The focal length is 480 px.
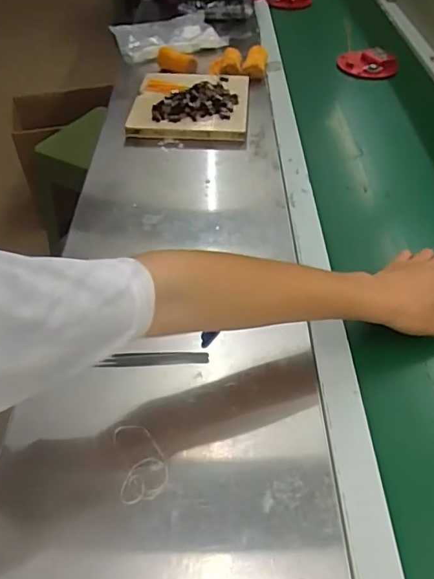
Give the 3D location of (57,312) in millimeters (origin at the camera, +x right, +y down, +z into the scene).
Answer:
(-99, 14, 300)

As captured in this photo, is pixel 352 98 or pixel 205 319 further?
pixel 352 98

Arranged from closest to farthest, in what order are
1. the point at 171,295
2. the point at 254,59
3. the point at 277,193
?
the point at 171,295, the point at 277,193, the point at 254,59

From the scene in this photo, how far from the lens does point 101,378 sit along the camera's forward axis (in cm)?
51.2

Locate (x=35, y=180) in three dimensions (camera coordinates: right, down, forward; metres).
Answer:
(-0.503, -0.303, 1.337)

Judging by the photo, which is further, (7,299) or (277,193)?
(277,193)

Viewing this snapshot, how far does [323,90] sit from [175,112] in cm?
36.3

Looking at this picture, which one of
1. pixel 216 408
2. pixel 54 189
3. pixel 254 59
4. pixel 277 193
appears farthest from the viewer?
pixel 54 189

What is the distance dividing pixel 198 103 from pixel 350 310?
1.668 feet

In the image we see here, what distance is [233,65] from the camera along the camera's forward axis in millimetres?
924

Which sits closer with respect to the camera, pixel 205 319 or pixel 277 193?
pixel 205 319

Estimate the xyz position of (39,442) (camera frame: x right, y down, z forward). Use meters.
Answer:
(-0.193, 0.167, 0.528)

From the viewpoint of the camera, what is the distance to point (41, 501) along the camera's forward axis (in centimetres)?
50.5

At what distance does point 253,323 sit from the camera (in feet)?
1.452

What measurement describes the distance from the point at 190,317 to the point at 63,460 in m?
0.249

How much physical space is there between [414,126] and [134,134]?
569mm

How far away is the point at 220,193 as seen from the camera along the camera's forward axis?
2.358 ft

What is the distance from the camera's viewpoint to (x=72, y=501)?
0.513 meters

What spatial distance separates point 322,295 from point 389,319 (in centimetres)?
8.0

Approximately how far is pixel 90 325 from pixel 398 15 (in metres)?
1.194

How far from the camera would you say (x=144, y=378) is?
523 millimetres

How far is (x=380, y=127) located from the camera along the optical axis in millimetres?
992

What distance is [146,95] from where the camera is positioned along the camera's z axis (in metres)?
0.858
